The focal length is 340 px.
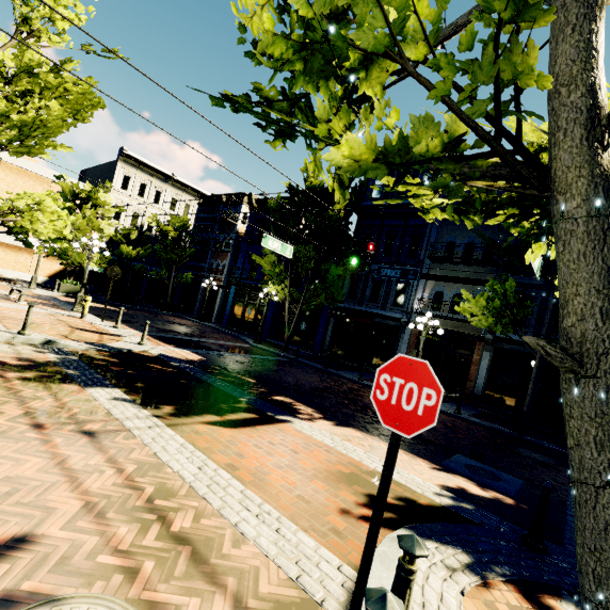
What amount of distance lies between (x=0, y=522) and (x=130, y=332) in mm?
12618

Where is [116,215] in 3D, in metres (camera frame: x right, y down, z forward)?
(-17.98, -8.42, 32.79)

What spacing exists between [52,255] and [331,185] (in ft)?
82.5

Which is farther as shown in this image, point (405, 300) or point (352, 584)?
point (405, 300)

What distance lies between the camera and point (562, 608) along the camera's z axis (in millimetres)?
3370

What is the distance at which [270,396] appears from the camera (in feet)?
30.3

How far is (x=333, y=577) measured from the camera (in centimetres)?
304

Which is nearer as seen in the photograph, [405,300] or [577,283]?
[577,283]

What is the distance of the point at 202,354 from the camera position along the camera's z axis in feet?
43.3

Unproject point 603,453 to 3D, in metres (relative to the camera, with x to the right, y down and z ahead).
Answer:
(1.07, 0.53, 1.21)

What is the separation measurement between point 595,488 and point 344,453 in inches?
214

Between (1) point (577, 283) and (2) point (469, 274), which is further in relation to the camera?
(2) point (469, 274)

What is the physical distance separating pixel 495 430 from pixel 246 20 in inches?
515

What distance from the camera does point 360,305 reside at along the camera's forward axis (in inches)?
840

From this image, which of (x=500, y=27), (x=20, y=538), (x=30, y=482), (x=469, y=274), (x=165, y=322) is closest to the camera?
(x=500, y=27)

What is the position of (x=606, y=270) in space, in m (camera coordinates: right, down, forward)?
(1.12, -0.13, 1.28)

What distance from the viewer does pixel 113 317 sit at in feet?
59.5

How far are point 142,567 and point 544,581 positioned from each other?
13.8ft

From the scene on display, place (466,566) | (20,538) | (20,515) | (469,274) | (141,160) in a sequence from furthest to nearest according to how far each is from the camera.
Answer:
1. (141,160)
2. (469,274)
3. (466,566)
4. (20,515)
5. (20,538)

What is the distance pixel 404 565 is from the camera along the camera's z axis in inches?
84.1

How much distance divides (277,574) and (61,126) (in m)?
10.8

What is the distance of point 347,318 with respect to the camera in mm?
19796

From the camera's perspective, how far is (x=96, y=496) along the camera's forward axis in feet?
11.1
